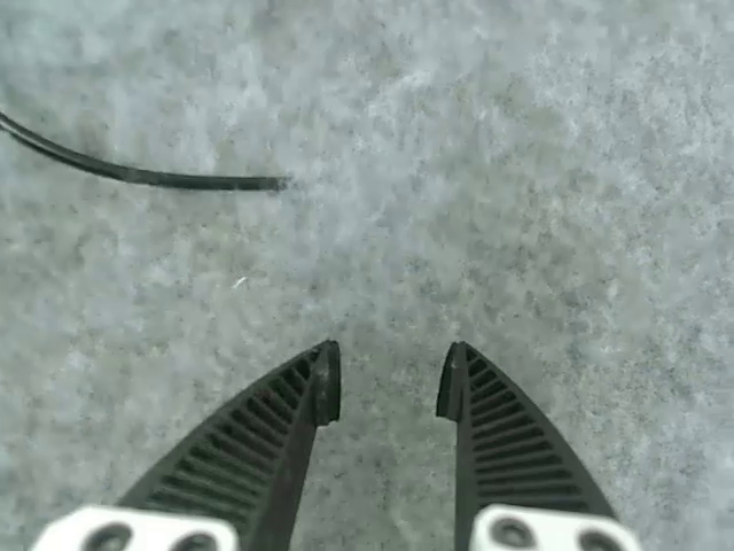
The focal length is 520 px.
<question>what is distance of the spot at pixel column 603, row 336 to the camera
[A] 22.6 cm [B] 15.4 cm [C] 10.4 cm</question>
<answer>B</answer>
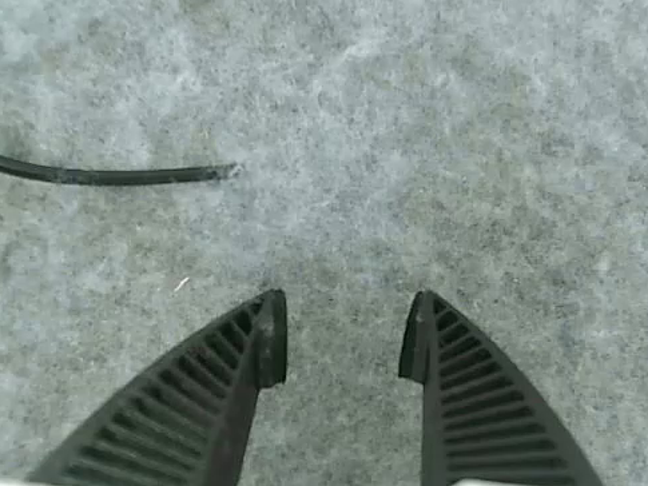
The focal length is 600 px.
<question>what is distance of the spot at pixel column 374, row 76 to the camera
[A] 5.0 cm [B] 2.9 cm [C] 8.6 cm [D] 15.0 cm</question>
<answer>D</answer>
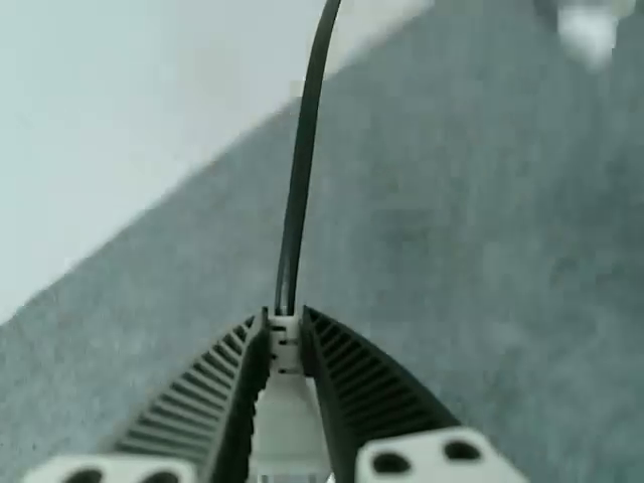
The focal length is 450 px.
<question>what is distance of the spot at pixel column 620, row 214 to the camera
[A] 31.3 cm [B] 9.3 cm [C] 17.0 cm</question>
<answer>A</answer>
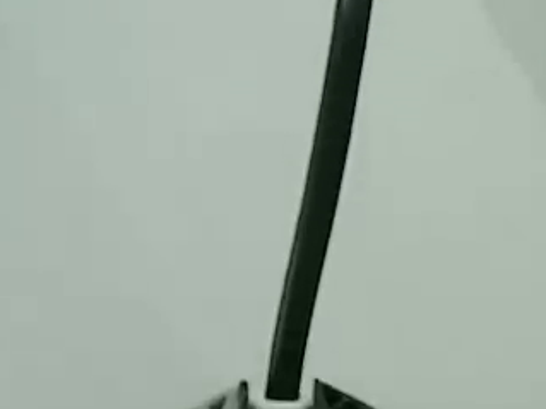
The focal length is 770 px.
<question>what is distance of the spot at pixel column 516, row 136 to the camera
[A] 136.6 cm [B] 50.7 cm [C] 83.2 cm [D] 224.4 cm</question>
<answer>B</answer>
